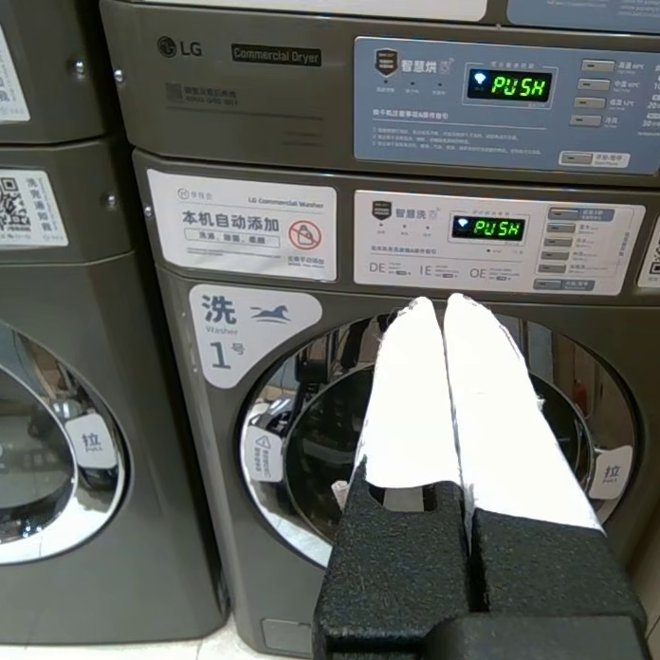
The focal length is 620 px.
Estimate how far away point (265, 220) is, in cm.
60.9
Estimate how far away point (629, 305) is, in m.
0.66
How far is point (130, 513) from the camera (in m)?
0.94
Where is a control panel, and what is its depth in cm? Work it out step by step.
Location: (520, 96)
Edges: (517, 168), (524, 46)
Size in the image = √((524 − 517)² + (168 − 46)²) = 122 px
True size ≈ 10.1 cm
Distance = focal length × true size ÷ size in the image = 620 × 10.1 ÷ 122 = 51.3 cm
